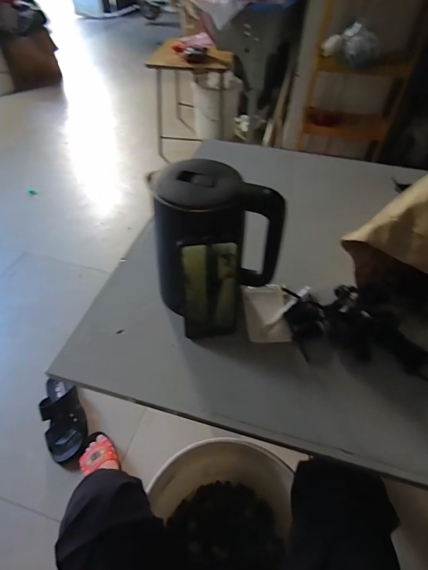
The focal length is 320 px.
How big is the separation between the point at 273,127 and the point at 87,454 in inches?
84.28

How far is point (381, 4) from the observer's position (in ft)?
4.993

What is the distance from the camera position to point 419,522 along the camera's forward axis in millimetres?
794

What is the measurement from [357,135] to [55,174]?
71.50 inches

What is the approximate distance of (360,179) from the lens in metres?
0.874

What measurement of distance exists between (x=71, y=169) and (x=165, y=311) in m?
1.905

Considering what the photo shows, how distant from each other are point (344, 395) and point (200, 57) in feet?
7.135

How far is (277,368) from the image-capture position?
47.0 centimetres

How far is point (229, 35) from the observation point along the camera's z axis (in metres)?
1.726

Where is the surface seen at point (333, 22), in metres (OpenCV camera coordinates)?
(0.561, -1.231, 1.507)

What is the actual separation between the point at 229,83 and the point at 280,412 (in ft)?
7.737

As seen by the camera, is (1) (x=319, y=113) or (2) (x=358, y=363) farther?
(1) (x=319, y=113)

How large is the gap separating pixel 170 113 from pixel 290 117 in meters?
1.057

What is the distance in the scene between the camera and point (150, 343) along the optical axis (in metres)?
0.503

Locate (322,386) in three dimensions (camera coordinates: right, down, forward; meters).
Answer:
(0.152, 0.143, 0.450)

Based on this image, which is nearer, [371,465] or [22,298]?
[371,465]

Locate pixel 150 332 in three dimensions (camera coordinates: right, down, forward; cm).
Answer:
(-10.3, 7.6, 51.6)

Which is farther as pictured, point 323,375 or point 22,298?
point 22,298

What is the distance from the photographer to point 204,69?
1.952m

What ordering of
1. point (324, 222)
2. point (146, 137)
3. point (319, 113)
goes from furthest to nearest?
point (146, 137), point (319, 113), point (324, 222)

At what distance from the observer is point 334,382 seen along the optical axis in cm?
45.3

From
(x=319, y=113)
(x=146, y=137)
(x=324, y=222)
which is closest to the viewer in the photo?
(x=324, y=222)

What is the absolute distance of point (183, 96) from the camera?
2500 millimetres
